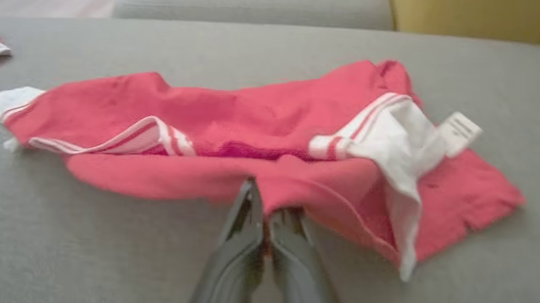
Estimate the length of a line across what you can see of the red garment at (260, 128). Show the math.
Actual size ≈ 34.1 cm
Opposite edges: (95, 79), (516, 205)
Apparent size = √((516 − 95)² + (205 − 79)²) = 439 px
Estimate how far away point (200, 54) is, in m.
0.413
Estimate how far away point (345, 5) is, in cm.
63.6
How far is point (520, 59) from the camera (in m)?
0.421
